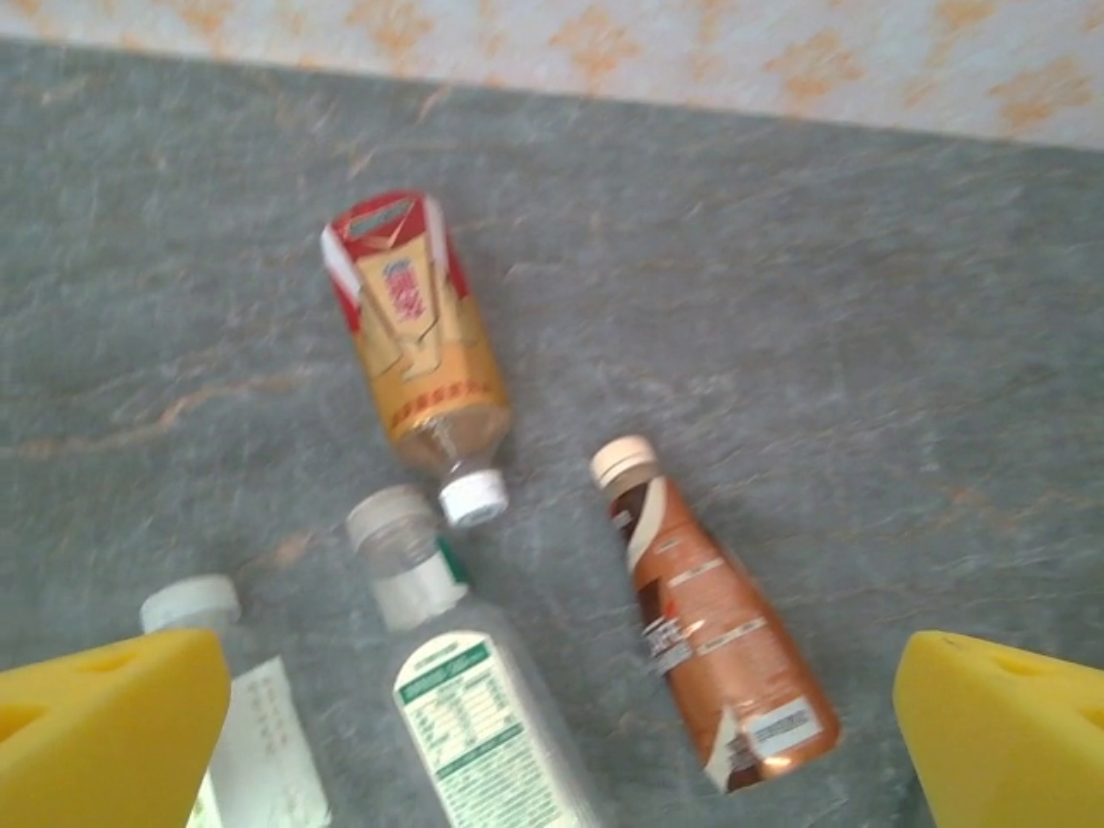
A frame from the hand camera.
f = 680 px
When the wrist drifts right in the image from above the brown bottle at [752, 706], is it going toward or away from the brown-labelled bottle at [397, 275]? away from
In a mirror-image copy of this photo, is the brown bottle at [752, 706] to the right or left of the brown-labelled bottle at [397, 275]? left
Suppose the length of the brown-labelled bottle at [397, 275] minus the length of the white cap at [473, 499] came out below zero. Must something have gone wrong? yes
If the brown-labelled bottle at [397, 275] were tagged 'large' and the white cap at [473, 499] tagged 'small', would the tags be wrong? no
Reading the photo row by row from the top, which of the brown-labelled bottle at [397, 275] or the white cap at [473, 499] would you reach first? the brown-labelled bottle
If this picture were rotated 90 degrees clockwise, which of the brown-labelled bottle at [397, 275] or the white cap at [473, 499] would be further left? the white cap
